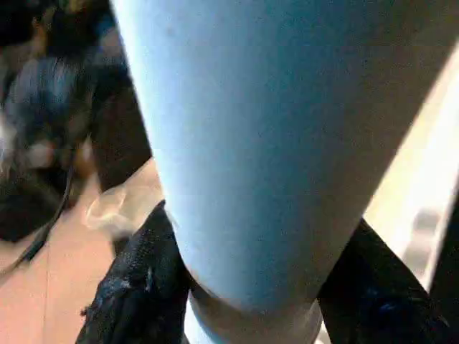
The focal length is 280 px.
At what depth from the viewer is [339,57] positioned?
33 millimetres

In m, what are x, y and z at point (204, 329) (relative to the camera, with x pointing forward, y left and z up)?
(0.089, 0.008, -0.049)

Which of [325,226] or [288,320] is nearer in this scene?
[325,226]

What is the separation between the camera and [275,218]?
0.050 meters

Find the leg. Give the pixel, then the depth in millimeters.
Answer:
(251, 143), 41 millimeters

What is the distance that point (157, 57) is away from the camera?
0.037 metres

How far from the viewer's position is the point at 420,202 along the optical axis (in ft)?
0.745

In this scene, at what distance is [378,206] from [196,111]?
240 millimetres

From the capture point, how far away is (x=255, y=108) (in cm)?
3.8

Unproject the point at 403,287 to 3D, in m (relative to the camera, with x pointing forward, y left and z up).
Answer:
(0.063, -0.040, -0.026)

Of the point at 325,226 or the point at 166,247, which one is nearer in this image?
the point at 325,226

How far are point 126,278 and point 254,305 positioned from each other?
32 mm

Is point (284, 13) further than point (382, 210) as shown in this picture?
No

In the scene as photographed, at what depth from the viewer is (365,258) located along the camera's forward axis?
0.233 feet

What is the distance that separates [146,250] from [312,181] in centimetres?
4.8

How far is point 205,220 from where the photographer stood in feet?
0.180

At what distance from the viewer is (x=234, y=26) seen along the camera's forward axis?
3.2 centimetres

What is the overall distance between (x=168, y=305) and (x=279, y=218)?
39 millimetres
